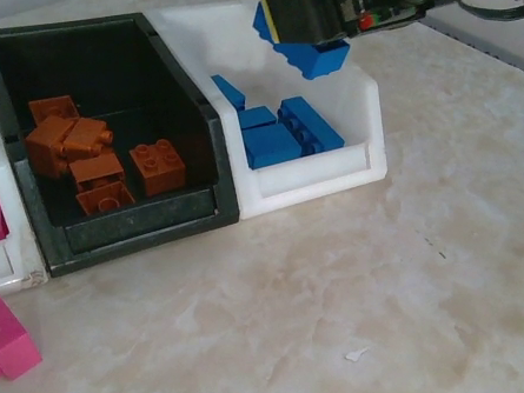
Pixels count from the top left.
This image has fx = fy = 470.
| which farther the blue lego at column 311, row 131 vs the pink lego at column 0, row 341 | blue lego |
